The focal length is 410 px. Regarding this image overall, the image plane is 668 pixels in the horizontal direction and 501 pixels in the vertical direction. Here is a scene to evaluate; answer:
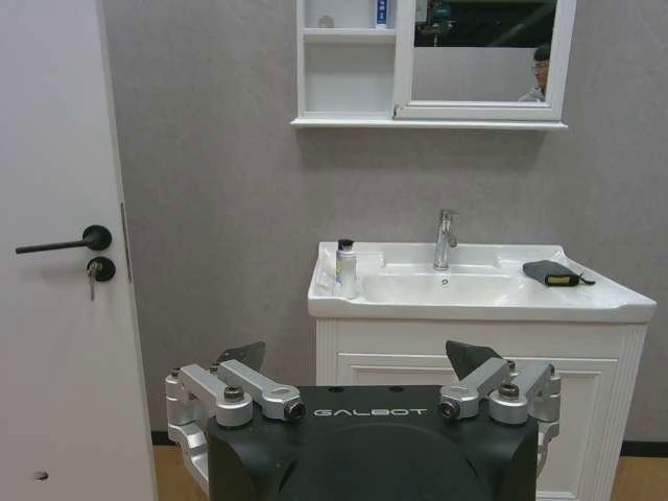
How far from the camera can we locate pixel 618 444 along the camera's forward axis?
3.351 ft

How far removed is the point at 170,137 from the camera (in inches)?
51.46

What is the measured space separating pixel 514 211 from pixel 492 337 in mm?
560

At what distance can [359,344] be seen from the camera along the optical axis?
3.176ft

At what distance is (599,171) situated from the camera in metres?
1.304

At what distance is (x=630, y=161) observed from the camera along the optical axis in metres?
1.294

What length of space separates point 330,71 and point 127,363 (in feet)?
3.194

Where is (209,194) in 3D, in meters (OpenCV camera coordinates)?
(-0.416, -0.203, 1.349)

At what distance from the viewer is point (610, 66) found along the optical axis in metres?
1.225

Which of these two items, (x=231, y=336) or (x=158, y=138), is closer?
(x=158, y=138)

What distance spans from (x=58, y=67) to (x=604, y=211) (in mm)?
1519

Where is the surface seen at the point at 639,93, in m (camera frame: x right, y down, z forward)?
(0.924, -0.497, 1.243)

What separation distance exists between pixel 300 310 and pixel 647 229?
3.911 ft

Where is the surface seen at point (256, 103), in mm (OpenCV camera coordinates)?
(-248, -475, 1276)

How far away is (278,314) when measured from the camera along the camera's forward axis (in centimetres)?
145.0

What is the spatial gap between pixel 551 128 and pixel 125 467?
141.1 cm

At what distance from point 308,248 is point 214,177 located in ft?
1.257

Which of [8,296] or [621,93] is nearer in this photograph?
[8,296]

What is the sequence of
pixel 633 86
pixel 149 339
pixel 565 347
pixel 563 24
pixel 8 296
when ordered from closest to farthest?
pixel 8 296 < pixel 565 347 < pixel 563 24 < pixel 633 86 < pixel 149 339

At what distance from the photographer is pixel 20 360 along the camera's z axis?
86.7 cm

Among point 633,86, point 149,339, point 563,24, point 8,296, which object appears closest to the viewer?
point 8,296

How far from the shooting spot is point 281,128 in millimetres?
1292

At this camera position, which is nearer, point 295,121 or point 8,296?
point 8,296
